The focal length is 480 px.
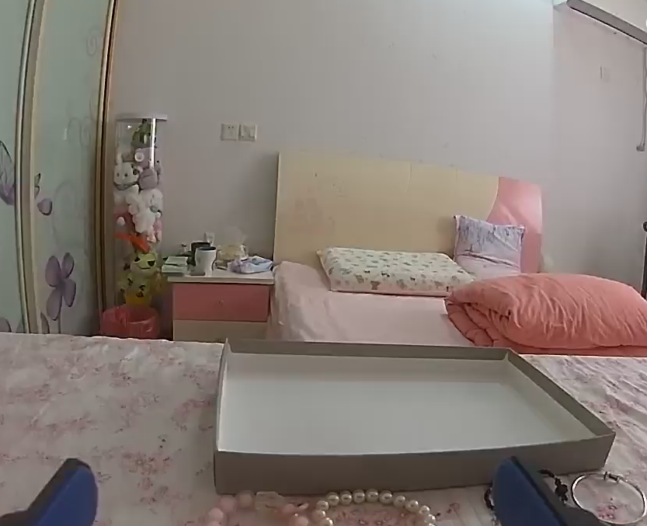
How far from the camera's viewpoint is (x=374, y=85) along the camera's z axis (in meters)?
2.35

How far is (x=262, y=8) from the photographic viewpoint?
7.159 feet

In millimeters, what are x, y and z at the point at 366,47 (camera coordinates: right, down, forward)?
(233, -1125, 2304)

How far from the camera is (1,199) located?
122.5 centimetres

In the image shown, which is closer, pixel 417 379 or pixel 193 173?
pixel 417 379

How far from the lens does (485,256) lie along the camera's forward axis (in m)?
2.35

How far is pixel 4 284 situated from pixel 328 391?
4.239 feet

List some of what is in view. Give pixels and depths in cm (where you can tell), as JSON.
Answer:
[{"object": "white pearl strand", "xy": [378, 520]}, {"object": "shallow grey box", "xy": [409, 473], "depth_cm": 29.6}, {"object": "silver bangle", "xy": [609, 500]}]

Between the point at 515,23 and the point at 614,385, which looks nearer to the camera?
the point at 614,385

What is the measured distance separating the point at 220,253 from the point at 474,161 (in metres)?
1.44

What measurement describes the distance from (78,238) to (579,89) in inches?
113.89

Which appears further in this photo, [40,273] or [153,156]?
[153,156]

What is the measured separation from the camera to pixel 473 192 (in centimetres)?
246.0

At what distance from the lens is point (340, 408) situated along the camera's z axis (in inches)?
16.34

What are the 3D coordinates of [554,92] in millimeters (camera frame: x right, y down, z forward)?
(1375, -1062, 2505)

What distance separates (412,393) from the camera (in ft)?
1.50

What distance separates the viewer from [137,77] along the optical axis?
2142 mm

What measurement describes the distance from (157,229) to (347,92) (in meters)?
1.16
